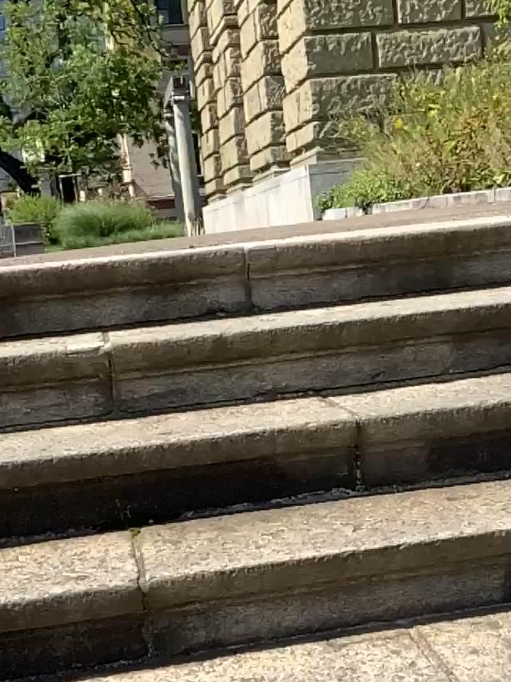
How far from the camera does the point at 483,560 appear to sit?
204 cm

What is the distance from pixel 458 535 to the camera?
2040 millimetres

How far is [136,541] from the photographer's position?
2065mm

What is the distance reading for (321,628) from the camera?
6.49 ft

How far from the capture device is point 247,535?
6.72 feet

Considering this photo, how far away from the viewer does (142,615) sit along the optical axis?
1.97 m
